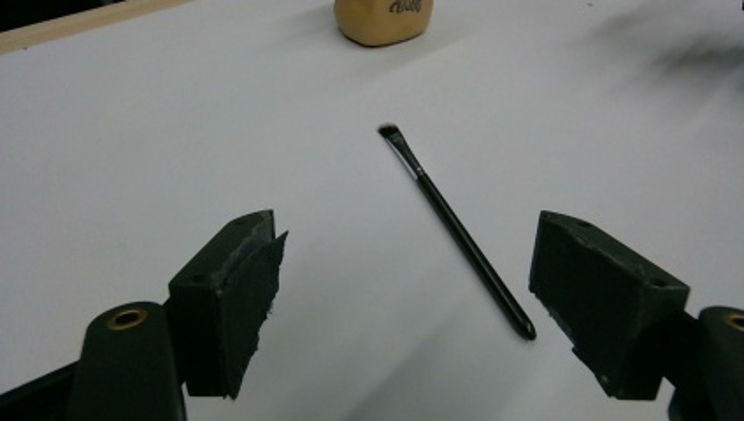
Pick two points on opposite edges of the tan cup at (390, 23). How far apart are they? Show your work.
Actual span ≈ 7.7 cm
Opposite edges: (337, 23), (427, 23)
Apparent span = 427 - 337 = 90 px
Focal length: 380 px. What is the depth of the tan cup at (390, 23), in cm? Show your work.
Depth = focal length · actual span / apparent span = 380 · 7.7 / 90 = 32.5 cm
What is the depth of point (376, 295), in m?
0.18
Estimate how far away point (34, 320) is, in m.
0.17
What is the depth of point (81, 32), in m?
0.32
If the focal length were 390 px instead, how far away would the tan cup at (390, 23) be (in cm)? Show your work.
Depth = focal length · actual span / apparent span = 390 · 7.7 / 90 = 33.4 cm
